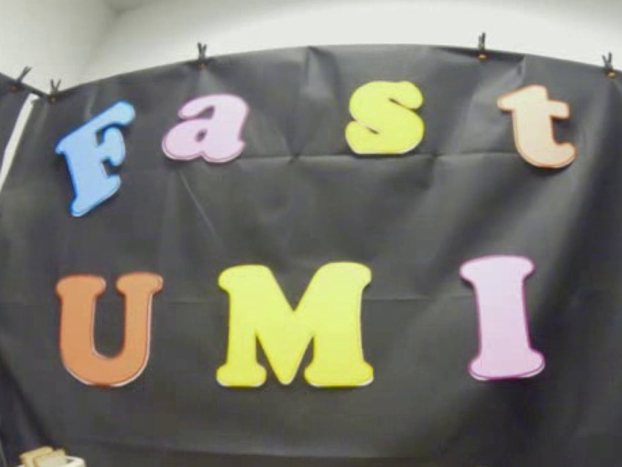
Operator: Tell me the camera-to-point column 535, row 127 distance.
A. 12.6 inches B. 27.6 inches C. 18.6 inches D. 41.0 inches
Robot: D
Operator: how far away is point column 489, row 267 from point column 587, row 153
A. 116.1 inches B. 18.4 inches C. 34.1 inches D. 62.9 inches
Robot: B
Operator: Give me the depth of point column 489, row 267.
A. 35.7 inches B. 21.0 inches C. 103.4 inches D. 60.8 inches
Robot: A
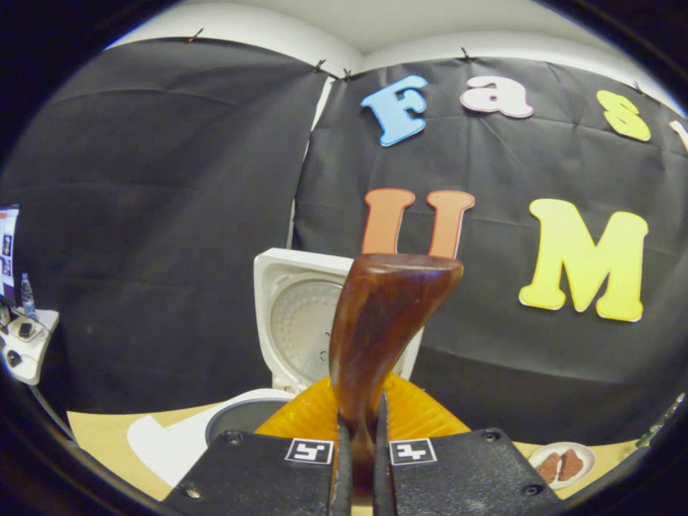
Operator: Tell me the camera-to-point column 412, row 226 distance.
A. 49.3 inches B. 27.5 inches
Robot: B
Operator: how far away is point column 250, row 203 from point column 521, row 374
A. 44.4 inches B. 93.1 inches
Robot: A
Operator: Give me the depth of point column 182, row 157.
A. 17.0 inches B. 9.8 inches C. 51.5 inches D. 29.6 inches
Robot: D
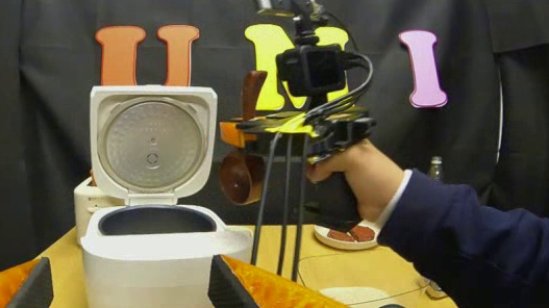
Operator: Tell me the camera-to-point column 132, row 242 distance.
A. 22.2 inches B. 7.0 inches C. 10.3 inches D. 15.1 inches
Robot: D
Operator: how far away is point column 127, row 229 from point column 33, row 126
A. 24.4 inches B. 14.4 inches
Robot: A
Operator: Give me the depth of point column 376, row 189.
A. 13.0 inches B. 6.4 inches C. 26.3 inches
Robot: A
